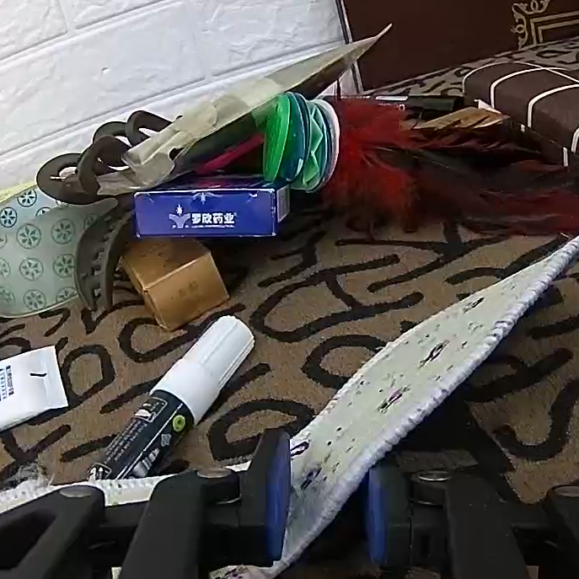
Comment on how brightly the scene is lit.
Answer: Fairly well lit, no deep darkness overall
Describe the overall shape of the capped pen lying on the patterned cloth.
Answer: A thick cylinder
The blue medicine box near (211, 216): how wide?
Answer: approximately 20 millimeters
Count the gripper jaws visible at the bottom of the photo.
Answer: There are two gripper jaws.
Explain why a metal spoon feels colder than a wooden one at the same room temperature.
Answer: Metal conducts heat away from your hand faster than wood does.
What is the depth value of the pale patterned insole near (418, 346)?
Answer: approximately 153 millimeters
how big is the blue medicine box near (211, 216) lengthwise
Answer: approximately 56 millimeters
